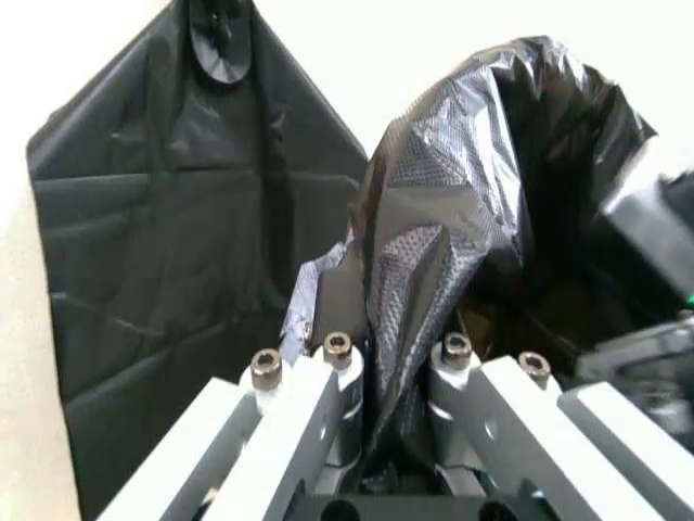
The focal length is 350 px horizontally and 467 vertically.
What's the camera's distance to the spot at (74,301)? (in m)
about 0.25 meters
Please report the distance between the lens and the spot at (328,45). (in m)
about 0.42 meters
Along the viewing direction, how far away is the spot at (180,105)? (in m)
about 0.30 meters
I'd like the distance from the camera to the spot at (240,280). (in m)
about 0.36 meters
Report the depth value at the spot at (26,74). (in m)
about 0.27 meters
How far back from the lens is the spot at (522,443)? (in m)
about 0.07 meters
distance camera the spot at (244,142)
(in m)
about 0.34 meters
